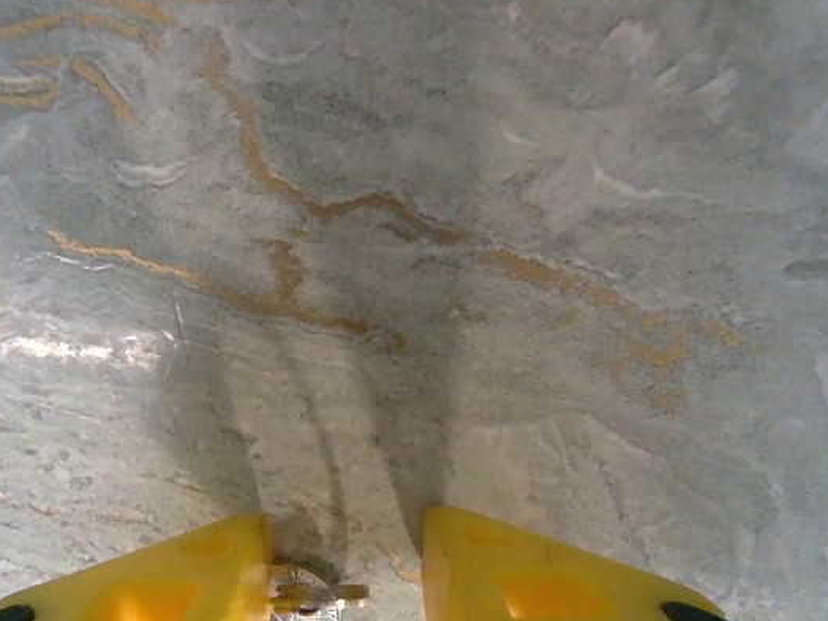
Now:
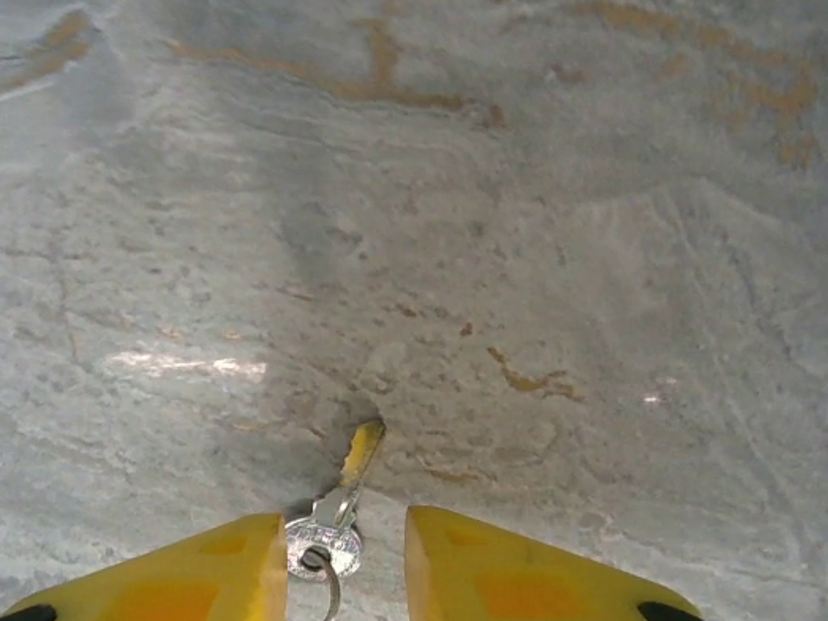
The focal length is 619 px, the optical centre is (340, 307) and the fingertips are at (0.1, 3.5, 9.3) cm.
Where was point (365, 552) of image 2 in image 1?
out of view
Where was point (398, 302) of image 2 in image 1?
[291, 499]
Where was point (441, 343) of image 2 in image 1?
[331, 538]
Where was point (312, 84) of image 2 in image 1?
[211, 293]
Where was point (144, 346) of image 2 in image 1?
[15, 522]
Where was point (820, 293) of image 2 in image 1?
[678, 513]
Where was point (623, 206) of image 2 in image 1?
[513, 431]
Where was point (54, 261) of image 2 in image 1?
out of view
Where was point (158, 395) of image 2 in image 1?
[29, 568]
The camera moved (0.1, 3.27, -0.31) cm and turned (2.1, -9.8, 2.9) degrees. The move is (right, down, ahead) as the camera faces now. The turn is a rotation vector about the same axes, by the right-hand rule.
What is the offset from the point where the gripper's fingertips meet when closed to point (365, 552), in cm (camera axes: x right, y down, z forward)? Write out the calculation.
In image 1: out of view, so can't triangulate
Estimated depth ≈ 11.0 cm
Right of the camera = (x - centre x) × depth / focal length = (365 - 340) × 11.0 / 619 = 0.4 cm
Down from the camera = (y - centre y) × depth / focal length = (552 - 307) × 11.0 / 619 = 4.4 cm
From the fingertips = (right, down, depth) - fingertips = (0.4, 4.4, 11.0) - (0.1, 3.5, 9.3) = (0.3, 0.9, 1.7) cm
Between the fingers? maybe
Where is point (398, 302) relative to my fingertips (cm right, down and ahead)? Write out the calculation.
In image 1: (291, 499)
Lens distortion: small
Without the rotation = (291, 499) rotated by (-2.1, 9.8, -2.9) degrees = (408, 524)
Shift in y = 524 - 302 = 222 px
Pixels from centre = 524 - 307 = 217 px
Depth = (focal length × move down - pixels from centre × move ahead) / shift = (619 × 3.27 - 217 × (-0.31)) / 222 = (2024.13 - (-67.27)) / 222 = 2091.4 / 222 = 9.4 cm
Right of the camera = (x - centre x) × depth / focal length = (398 - 340) × 9.4 / 619 = 0.9 cm
Down from the camera = (y - centre y) × depth / focal length = (302 - 307) × 9.4 / 619 = -0.1 cm
From the fingertips = (right, down, depth) - fingertips = (0.9, -0.1, 9.4) - (0.1, 3.5, 9.3) = (0.8, -3.6, 0.1) cm
Between the fingers? no
